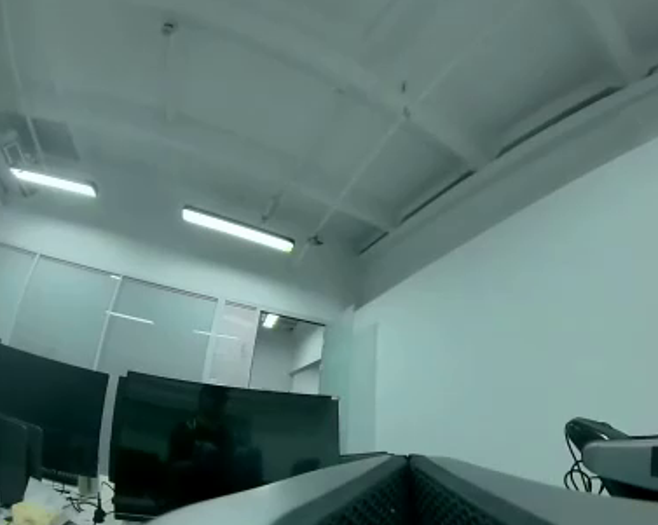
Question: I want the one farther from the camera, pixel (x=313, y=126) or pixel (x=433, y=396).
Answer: pixel (x=313, y=126)

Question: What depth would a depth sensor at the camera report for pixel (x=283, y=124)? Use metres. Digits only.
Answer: 3.08

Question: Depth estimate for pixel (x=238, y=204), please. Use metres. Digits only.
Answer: 4.25

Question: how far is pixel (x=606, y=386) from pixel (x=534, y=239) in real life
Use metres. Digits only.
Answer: 1.16

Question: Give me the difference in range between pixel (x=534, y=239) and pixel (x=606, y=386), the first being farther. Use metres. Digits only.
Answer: 0.81

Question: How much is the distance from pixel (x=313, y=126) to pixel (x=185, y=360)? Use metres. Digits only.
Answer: 3.16

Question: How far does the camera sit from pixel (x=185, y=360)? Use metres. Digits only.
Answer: 3.22

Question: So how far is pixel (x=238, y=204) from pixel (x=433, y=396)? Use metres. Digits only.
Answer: 3.83

